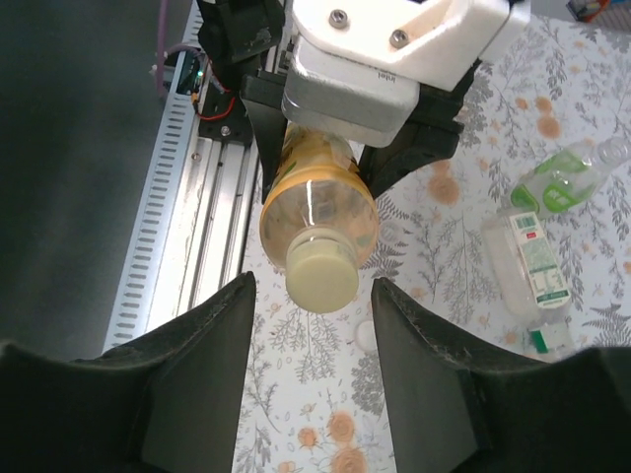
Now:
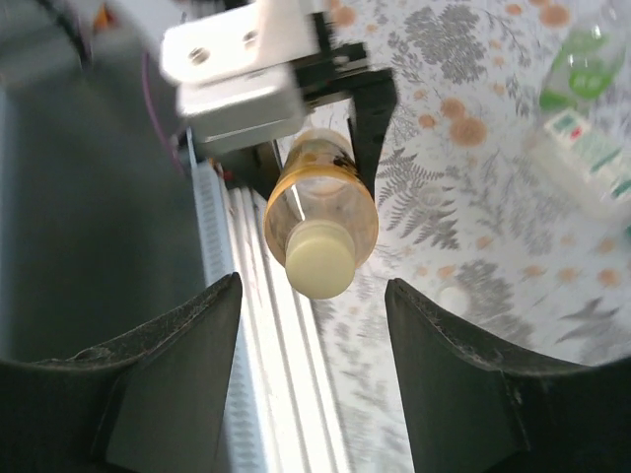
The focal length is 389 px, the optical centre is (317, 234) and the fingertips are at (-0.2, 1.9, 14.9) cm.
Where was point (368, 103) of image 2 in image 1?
[427, 144]
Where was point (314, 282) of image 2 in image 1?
[316, 297]
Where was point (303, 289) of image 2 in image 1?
[304, 301]
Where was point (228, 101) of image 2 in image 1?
[350, 86]
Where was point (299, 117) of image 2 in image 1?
[392, 135]
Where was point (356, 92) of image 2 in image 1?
[424, 128]
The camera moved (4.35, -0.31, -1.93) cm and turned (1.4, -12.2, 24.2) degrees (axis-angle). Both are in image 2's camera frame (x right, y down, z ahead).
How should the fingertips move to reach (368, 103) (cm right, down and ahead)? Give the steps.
Same point in image 1: (427, 144)
Lens distortion: small
Without the rotation = (427, 144) rotated by (-1.4, 12.2, -24.2) degrees = (470, 90)
Shift in x = 470 - 368 = 102 px
Pixels from centre = 470 - 317 = 153 px
Depth = (focal length * move right - pixels from centre * move ahead) / shift = (389 * 4.35 - 153 * (-1.93)) / 102 = (1692.15 - (-295.29)) / 102 = 1987.44 / 102 = 19.5 cm
Right of the camera = (x - centre x) * depth / focal length = (368 - 317) * 19.5 / 389 = 2.6 cm
Down from the camera = (y - centre y) * depth / focal length = (103 - 234) * 19.5 / 389 = -6.6 cm
Offset = (right, down, depth) - fingertips = (2.6, -6.6, 19.5) - (-0.2, 1.9, 14.9) = (2.8, -8.5, 4.6) cm
Would the fingertips close on that exact spot? no
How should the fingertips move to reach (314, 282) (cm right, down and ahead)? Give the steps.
Same point in image 1: (316, 297)
Lens distortion: small
Without the rotation = (316, 297) rotated by (-1.4, 12.2, -24.2) degrees = (427, 286)
Shift in x = 427 - 314 = 113 px
Pixels from centre = 427 - 317 = 110 px
Depth = (focal length * move right - pixels from centre * move ahead) / shift = (389 * 4.35 - 110 * (-1.93)) / 113 = (1692.15 - (-212.3)) / 113 = 1904.45 / 113 = 16.9 cm
Right of the camera = (x - centre x) * depth / focal length = (314 - 317) * 16.9 / 389 = -0.1 cm
Down from the camera = (y - centre y) * depth / focal length = (282 - 234) * 16.9 / 389 = 2.1 cm
Offset = (right, down, depth) - fingertips = (-0.1, 2.1, 16.9) - (-0.2, 1.9, 14.9) = (0.1, 0.2, 2.0) cm
Would the fingertips close on that exact spot? maybe
